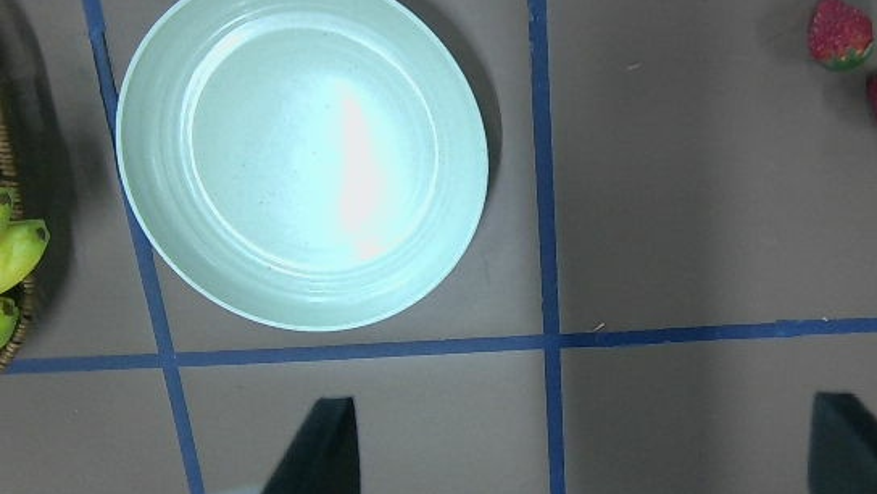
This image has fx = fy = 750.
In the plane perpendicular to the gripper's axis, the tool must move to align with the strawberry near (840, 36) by 14.0 centimeters to the right and 8.7 centimeters up.
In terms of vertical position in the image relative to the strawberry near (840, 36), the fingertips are further down.
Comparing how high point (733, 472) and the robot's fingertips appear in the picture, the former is lower.
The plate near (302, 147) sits 42.1 centimeters from the camera.
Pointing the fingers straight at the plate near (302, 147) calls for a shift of 14.4 centimeters to the left and 2.7 centimeters up.
